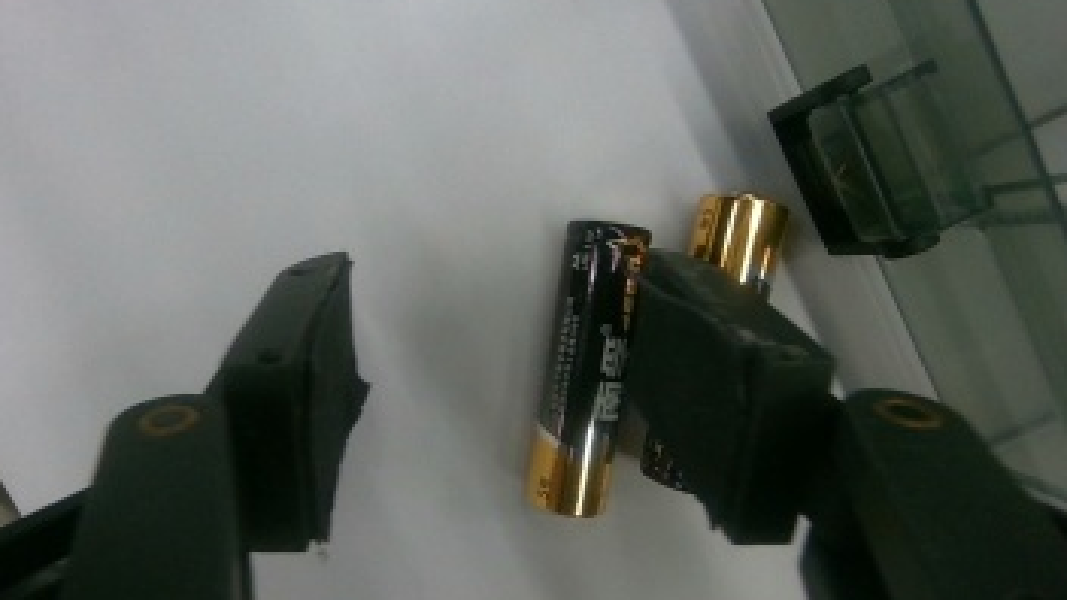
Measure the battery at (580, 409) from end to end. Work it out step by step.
Real span ≈ 4.9 cm
Endpoints: (565, 512), (609, 225)
Apparent span = √((609 - 565)² + (512 - 225)²) = 290 px
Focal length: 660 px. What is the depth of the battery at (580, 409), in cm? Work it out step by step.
Depth = focal length · real span / apparent span = 660 · 4.9 / 290 = 11.2 cm
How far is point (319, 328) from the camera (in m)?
0.082
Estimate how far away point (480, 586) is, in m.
0.125
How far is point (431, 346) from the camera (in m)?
0.120
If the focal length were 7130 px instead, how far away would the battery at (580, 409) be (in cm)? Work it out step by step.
Depth = focal length · real span / apparent span = 7130 · 4.9 / 290 = 120.5 cm
